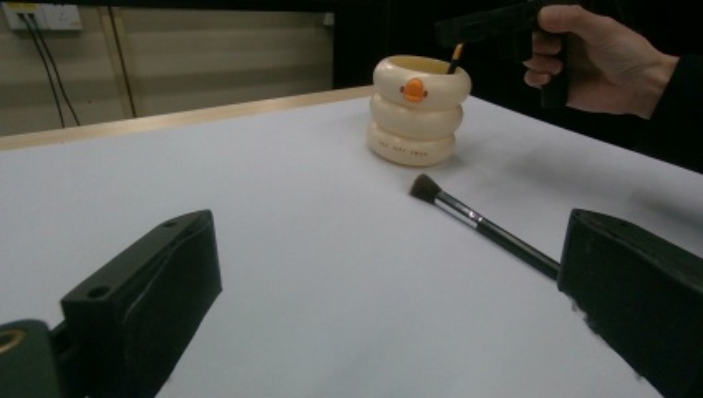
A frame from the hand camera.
sensor-to-cup at (418, 97) distance (cm):
34.0
the cup at (418, 97) real width (cm):
9.5
the black-handled makeup brush at (425, 189) observed depth (cm):
33.1
point-to-point distance the black-handled makeup brush at (425, 189)–the cup at (418, 97) (cm):
8.9
